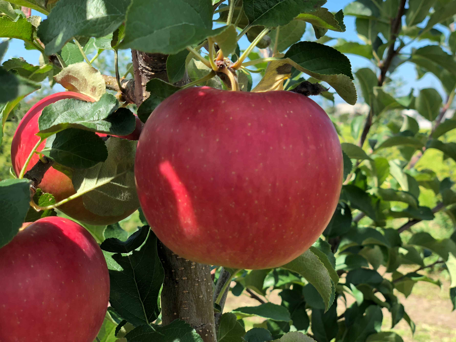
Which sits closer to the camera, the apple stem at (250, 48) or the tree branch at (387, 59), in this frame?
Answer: The apple stem is closest.
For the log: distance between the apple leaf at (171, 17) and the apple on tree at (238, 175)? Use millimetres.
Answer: They're about 73 mm apart.
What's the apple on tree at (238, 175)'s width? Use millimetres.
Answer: Looks like 90 mm.
